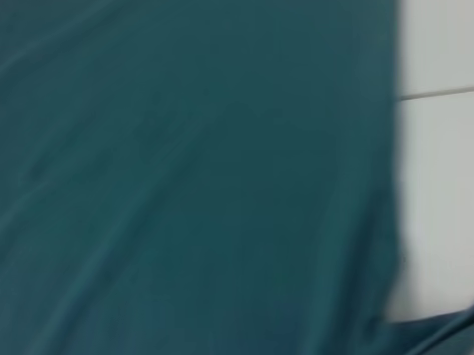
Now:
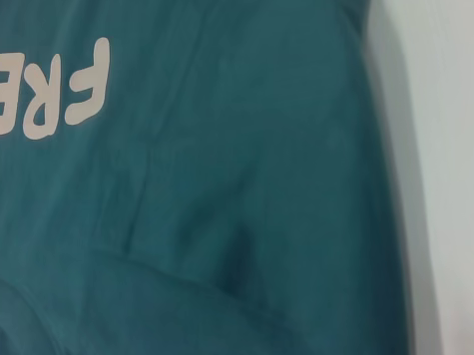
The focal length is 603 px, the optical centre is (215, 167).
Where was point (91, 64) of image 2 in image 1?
out of view
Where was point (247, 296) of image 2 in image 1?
out of view
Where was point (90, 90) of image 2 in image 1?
out of view
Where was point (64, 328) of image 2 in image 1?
out of view
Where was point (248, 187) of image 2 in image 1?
out of view
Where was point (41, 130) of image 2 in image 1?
out of view
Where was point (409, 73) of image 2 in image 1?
out of view
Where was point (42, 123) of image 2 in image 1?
out of view
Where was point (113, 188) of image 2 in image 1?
out of view
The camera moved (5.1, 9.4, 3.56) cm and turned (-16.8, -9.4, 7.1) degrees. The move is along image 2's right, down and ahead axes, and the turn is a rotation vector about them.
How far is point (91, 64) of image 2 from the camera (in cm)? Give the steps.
In image 1: out of view, so can't triangulate
Depth by eye ~ 34.8 cm
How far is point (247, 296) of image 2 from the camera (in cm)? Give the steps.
In image 1: out of view, so can't triangulate
Depth by eye ~ 26.1 cm
